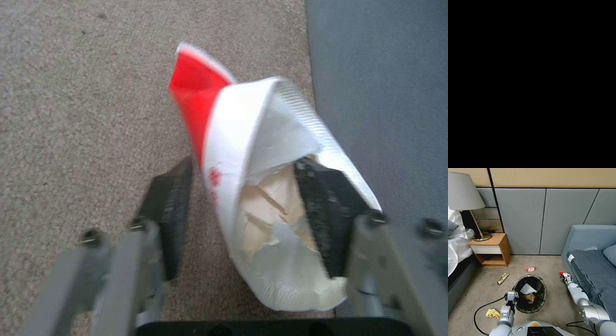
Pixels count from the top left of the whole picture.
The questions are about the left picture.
Depth check: is the surface at (325, 61) in front of the surface at (191, 241) from the camera's point of view?
no
For this image, determine the depth of the surface at (236, 278). (in millimeters) Answer in a sentence.
The estimated depth of the surface at (236, 278) from the camera is 170 millimeters.
I want to know how far the surface at (328, 119) is from the surface at (225, 263). (in millimeters) Answer in a sentence.
From the surface at (328, 119) to the surface at (225, 263) it is 169 millimeters.
Tell me the distance from the viewpoint to the surface at (147, 247). (in millimeters) Answer in a sentence.
The distance from the camera to the surface at (147, 247) is 76 millimeters.
The surface at (341, 250) — depth, in millimeters? Answer in a sentence.
Measured from the camera, the surface at (341, 250) is 90 millimeters away.
Could you tell me how far apart the surface at (236, 278) and the surface at (341, 250) really are, in millimeters? Answer in a sentence.
The actual distance between the surface at (236, 278) and the surface at (341, 250) is close to 96 millimeters.
